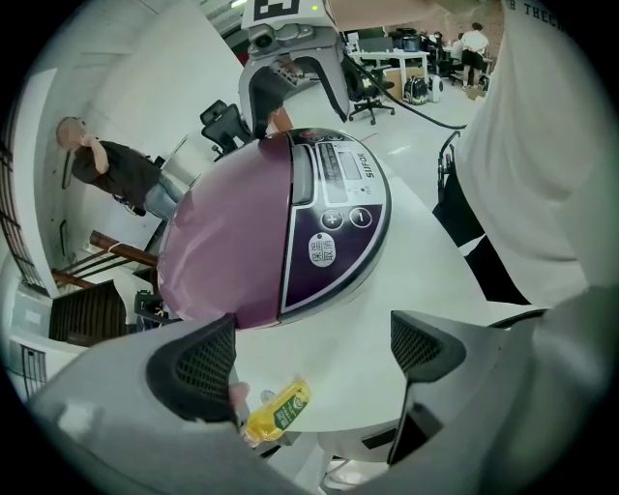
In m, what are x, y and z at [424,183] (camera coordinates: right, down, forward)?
(0.989, -0.529, 1.041)

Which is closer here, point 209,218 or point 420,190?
point 209,218

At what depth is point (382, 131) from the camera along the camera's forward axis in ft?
4.646

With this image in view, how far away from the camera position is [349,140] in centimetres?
13.7

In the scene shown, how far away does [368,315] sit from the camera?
245mm

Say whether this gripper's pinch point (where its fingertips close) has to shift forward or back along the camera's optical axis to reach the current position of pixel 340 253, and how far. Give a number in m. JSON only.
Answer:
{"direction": "back", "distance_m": 0.020}

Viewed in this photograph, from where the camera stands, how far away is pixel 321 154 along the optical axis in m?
0.125

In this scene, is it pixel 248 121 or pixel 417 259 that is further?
pixel 417 259

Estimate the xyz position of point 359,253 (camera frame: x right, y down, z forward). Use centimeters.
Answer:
(3.0, 0.7, 8.9)

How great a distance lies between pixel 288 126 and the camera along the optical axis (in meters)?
2.108

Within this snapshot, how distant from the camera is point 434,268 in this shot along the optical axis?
0.227 meters

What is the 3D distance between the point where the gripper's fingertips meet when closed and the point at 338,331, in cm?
19.0

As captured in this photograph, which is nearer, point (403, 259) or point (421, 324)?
point (421, 324)

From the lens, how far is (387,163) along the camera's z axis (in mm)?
1239

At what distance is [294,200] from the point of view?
0.105 metres

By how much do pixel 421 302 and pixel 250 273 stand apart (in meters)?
0.284

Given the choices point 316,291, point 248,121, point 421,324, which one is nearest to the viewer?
point 421,324

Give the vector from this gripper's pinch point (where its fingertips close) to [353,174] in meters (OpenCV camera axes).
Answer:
(0.027, -0.110, 0.002)

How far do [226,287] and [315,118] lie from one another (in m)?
2.903

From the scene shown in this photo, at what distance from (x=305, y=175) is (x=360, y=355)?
0.303 m

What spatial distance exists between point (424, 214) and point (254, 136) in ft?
1.130

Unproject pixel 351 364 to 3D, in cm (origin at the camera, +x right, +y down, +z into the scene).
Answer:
(7.5, 23.1, 22.2)

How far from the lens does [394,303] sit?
23.6cm

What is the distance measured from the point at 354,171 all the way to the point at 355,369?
1.049 ft

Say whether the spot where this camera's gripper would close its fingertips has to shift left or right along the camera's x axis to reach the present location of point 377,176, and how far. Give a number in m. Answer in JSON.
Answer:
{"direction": "right", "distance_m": 0.048}

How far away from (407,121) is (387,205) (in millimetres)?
2306

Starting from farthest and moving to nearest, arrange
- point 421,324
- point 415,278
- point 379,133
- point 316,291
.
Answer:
1. point 379,133
2. point 415,278
3. point 316,291
4. point 421,324
